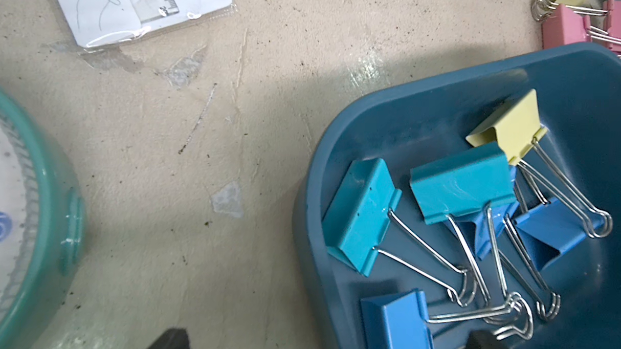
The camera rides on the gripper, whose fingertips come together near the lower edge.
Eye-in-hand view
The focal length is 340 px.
Q1. The round teal-rimmed clock at (59, 199) — how much sideways and how much up or down to line up? Roughly is fine. Reply in plain English.
A1. Move 10 cm left and 2 cm up.

